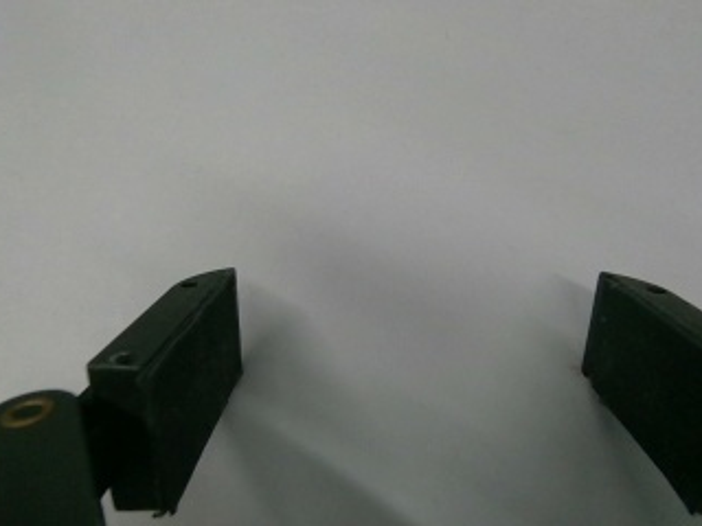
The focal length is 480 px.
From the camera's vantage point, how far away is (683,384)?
0.211 feet

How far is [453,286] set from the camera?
113 mm

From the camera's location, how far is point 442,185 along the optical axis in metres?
0.128

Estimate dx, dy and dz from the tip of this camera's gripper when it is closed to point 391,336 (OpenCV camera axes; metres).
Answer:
(-0.003, 0.010, -0.004)

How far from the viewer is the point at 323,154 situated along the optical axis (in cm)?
13.4

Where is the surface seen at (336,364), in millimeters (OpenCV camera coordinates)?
(-3, 22, 105)

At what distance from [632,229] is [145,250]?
123 mm

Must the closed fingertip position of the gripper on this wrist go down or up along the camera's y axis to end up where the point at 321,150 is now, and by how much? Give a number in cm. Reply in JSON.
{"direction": "up", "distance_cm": 3.8}

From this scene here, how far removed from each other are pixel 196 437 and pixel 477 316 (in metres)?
0.066

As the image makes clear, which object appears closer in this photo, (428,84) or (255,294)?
(255,294)

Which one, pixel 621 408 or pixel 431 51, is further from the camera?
pixel 431 51

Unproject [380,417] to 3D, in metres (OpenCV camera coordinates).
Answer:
(0.006, 0.032, 0.100)

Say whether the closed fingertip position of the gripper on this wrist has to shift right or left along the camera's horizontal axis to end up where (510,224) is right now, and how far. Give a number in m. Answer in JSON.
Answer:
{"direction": "right", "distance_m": 0.029}

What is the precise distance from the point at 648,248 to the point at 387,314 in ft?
0.224

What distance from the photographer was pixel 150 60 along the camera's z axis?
156mm

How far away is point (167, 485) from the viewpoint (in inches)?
2.55

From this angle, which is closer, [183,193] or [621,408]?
[621,408]

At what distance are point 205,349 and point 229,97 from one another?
0.318 ft

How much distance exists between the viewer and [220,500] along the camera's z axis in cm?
9.3

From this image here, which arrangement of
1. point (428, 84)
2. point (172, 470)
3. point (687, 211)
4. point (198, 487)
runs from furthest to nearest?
point (428, 84) → point (687, 211) → point (198, 487) → point (172, 470)

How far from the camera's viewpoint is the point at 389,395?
0.334 feet

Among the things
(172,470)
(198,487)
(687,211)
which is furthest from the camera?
(687,211)

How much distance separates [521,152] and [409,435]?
0.274 ft

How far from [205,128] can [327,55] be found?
1.86 inches

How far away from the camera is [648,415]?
71 millimetres

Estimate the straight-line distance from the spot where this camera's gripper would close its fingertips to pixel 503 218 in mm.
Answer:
34

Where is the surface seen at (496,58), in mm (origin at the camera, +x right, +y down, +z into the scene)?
(47, -67, 153)
